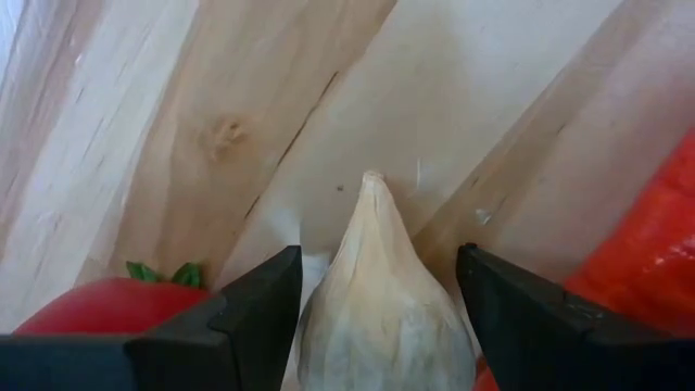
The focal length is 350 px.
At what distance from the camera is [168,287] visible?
109 millimetres

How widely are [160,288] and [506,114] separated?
112mm

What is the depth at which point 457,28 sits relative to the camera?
8.7 cm

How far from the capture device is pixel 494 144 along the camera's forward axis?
96 mm

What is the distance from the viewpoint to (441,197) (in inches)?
4.04

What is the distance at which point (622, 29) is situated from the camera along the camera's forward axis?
0.272 feet

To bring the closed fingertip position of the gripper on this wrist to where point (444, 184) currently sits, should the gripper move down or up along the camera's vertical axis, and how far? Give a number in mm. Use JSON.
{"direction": "up", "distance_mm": 23}

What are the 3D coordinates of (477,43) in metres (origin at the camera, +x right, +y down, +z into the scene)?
(0.032, -0.039, 0.088)

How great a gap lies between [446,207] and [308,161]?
0.043m

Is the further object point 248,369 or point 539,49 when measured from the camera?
point 539,49

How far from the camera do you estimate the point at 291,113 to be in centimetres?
9.9

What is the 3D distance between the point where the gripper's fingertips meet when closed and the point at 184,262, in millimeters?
69

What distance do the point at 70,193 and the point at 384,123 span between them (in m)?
0.108

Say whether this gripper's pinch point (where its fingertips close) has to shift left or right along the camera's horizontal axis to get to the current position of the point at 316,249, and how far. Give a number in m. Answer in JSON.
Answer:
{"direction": "left", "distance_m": 0.021}

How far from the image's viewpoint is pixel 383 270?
9.0 centimetres

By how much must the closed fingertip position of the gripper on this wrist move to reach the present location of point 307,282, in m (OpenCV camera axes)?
(-0.025, 0.009, 0.009)

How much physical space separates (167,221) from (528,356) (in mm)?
110

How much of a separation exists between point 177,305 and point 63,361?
0.067m

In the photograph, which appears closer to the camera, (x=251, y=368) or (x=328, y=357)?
(x=251, y=368)

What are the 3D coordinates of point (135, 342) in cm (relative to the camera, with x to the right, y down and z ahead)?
(-2.2, 1.5, 3.5)

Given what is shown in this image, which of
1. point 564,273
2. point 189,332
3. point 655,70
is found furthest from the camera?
point 564,273

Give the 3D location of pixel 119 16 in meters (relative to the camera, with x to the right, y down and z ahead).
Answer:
(-0.063, -0.050, 0.096)

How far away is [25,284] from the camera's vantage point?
13.5cm

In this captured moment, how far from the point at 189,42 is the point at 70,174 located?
6.3cm

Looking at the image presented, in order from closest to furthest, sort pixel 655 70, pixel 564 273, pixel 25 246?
pixel 655 70 → pixel 564 273 → pixel 25 246

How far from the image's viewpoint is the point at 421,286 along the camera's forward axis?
3.59 inches

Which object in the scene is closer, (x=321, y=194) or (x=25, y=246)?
(x=321, y=194)
